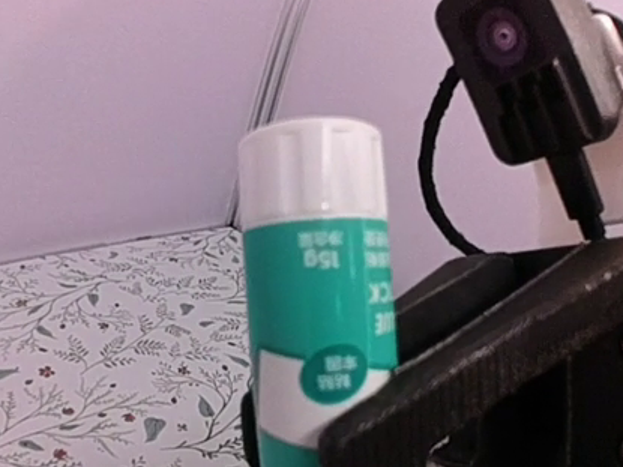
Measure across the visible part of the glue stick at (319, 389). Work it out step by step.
True span ≈ 1.9 cm
Edges: (253, 394), (382, 385)
Span in the image = sqrt((382 - 253)^2 + (394 - 385)^2) = 129 px
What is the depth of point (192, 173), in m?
0.840
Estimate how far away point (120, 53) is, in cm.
61.0
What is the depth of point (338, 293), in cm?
6.8
